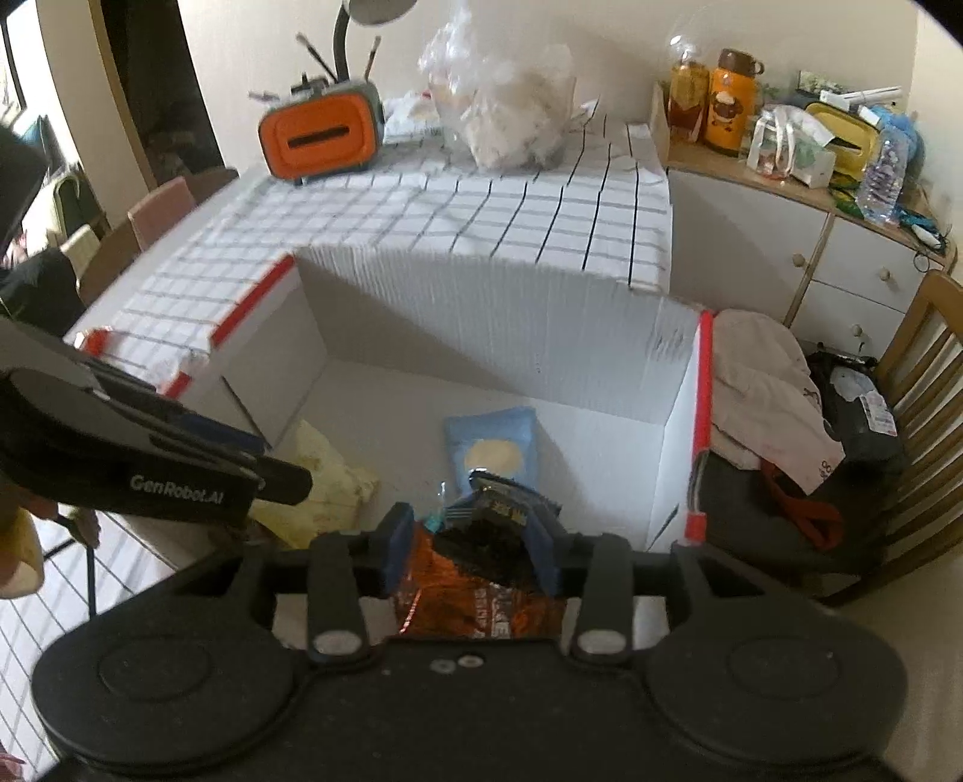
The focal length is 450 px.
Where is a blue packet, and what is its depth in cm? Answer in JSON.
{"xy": [496, 444], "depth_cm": 28.9}
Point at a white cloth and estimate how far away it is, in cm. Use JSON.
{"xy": [767, 411], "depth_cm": 59.2}
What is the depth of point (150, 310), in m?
0.473
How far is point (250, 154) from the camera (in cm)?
109.9
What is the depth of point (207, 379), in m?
0.241
